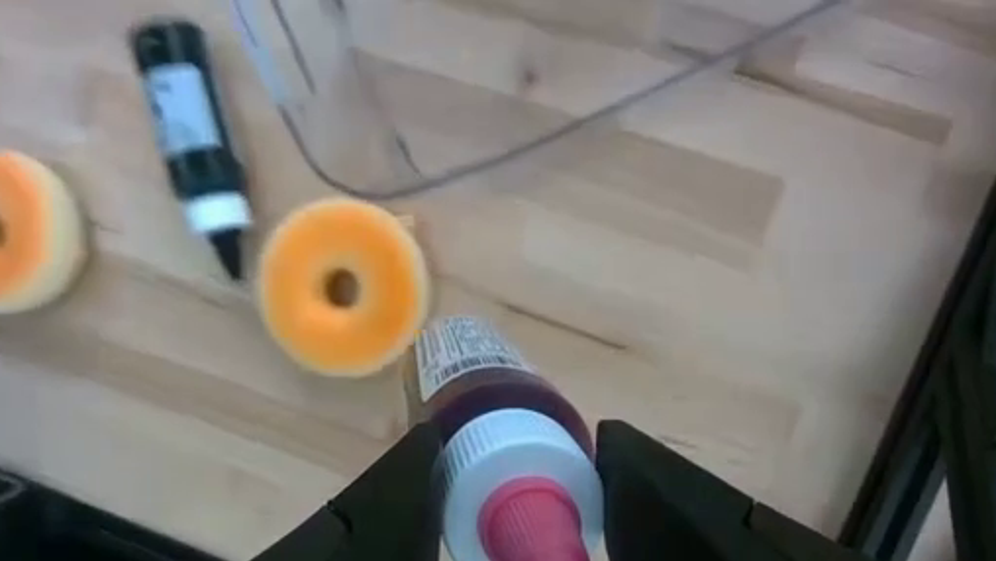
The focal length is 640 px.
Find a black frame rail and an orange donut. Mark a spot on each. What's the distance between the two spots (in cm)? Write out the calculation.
Black frame rail: pixel (989, 434), depth ~ 23.5 cm
Orange donut: pixel (344, 273), depth ~ 29.9 cm
Offset in the image plane ~ 26.1 cm
Depth offset = 29.9 - 23.5 = 6.4 cm
Total distance = sqrt(offset in the image plane**2 + depth offset**2) = sqrt(26.1**2 + 6.4**2) = 26.9 cm
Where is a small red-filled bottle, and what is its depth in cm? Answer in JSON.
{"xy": [522, 510], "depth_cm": 9.7}
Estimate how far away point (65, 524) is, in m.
0.36
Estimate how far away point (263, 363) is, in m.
0.34
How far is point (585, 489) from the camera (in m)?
0.10
